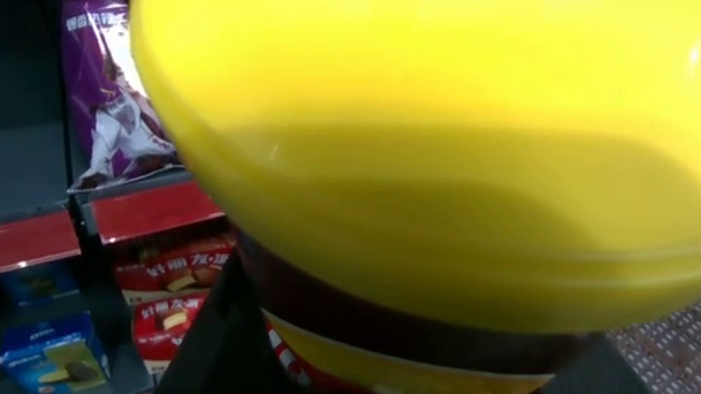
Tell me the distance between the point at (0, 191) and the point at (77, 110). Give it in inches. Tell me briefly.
About 4.1 inches, straight-line.
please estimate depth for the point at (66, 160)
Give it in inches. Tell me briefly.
Estimated at 16.6 inches.
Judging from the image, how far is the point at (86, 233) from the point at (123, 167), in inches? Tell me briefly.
About 2.8 inches, straight-line.
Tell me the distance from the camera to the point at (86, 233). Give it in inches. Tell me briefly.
The point at (86, 233) sits about 15.7 inches away.
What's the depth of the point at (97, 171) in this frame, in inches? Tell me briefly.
I'd estimate 15.0 inches.
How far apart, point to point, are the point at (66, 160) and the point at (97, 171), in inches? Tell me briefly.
Straight line: 2.7 inches.
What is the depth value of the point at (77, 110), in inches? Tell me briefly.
Its depth is about 14.8 inches.
